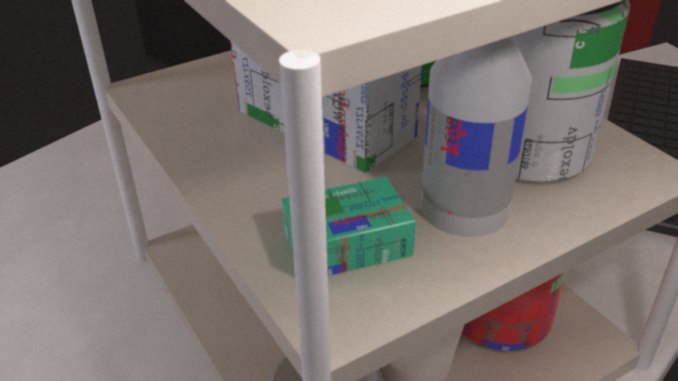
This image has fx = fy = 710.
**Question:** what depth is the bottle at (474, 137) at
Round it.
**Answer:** 15 inches

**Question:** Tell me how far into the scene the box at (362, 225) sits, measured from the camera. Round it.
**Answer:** 16 inches

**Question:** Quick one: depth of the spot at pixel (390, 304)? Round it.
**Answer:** 15 inches

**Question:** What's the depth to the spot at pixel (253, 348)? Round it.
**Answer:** 23 inches

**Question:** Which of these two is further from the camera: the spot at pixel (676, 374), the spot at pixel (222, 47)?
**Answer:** the spot at pixel (222, 47)

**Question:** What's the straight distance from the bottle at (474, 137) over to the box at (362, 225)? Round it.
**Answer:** 3 inches

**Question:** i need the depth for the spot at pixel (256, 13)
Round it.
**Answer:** 11 inches

